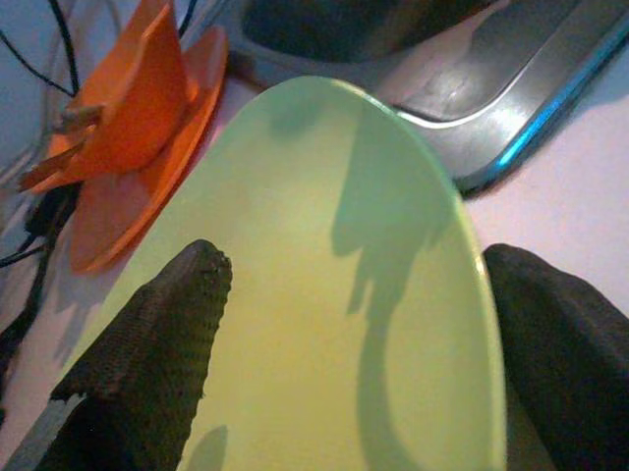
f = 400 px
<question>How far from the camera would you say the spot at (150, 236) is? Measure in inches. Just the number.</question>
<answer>9.0</answer>
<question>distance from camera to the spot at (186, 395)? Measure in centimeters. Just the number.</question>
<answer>7.5</answer>
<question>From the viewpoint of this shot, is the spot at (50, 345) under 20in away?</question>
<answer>yep</answer>
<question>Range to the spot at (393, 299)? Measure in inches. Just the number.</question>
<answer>4.3</answer>
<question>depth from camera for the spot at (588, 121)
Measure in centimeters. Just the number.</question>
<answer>10.8</answer>
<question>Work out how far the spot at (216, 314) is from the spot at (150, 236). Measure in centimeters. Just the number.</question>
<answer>15.5</answer>
